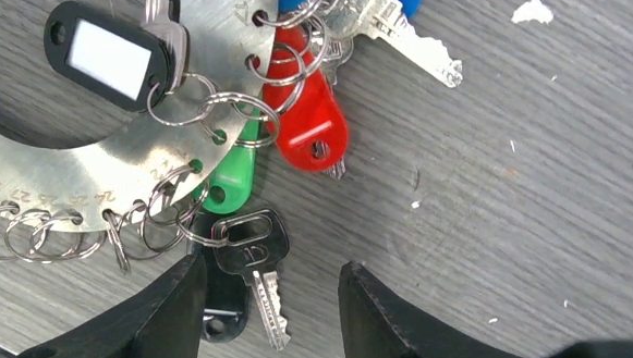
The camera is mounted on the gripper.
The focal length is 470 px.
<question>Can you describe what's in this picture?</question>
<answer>A dark two-fingered gripper is over a worn grey surface, next to a curved plate with numbered holes that holds rings with keys and red, green, blue and black tags.</answer>
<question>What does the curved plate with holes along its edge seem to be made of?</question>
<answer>Shiny metal</answer>
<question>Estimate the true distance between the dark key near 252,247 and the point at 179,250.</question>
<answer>In the real scene, the dark key near 252,247 and the point at 179,250 are separated by 1.0 inches, point to point.</answer>
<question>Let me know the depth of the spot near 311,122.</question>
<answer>The spot near 311,122 appears at a camera distance of 5.4 inches.</answer>
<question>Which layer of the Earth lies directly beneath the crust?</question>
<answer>The mantle</answer>
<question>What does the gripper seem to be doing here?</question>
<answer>It seems to be reaching for a key attached to a ring holder.</answer>
